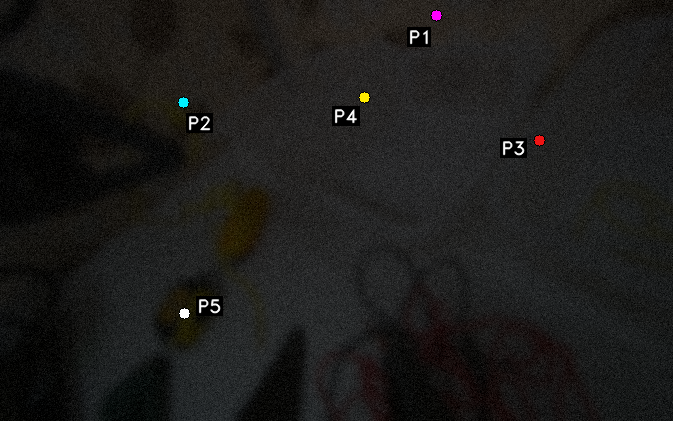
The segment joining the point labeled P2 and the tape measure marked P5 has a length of 0.534 meters.
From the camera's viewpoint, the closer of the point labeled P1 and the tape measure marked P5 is the tape measure marked P5.
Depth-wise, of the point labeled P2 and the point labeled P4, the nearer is the point labeled P4.
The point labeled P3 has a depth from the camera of 0.214 meters.
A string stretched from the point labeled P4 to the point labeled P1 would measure 0.202 meters.
